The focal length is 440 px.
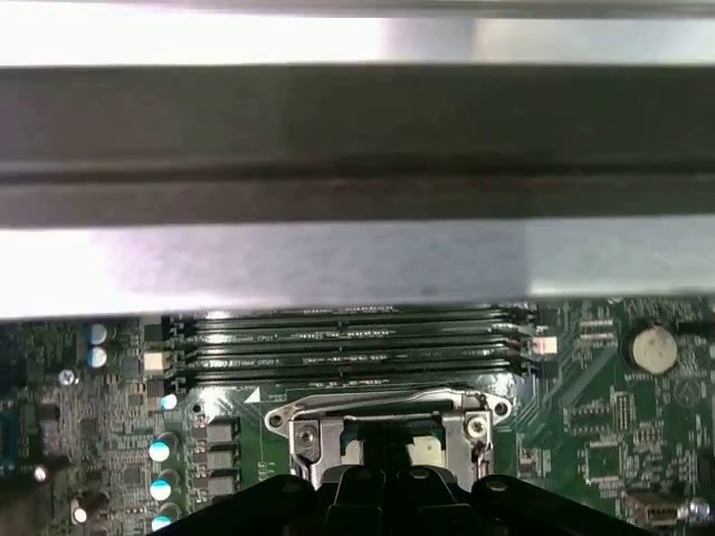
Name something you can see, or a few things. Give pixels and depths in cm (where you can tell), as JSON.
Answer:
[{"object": "cpu", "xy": [425, 450], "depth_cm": 17.9}, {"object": "case wall", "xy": [358, 262]}]

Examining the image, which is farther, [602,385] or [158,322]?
[602,385]

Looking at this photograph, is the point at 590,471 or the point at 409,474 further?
the point at 590,471

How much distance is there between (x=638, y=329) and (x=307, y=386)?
14.4cm

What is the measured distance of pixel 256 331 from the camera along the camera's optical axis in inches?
7.16

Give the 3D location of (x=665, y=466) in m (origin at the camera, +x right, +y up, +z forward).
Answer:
(0.137, -0.085, 0.194)

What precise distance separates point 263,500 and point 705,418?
20.2cm

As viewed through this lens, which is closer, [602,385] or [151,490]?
[151,490]

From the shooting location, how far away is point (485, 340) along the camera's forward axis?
187 millimetres

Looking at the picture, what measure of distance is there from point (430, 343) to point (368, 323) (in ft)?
0.09

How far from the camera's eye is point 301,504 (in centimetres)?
9.9

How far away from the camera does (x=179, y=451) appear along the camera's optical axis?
0.18m

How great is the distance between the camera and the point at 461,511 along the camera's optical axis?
9.0cm

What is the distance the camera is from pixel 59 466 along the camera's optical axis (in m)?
0.17

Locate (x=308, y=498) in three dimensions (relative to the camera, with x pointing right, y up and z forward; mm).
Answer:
(-11, -52, 102)

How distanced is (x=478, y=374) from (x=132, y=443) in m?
0.15

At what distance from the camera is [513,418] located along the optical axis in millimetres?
190

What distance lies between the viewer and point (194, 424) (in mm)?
182
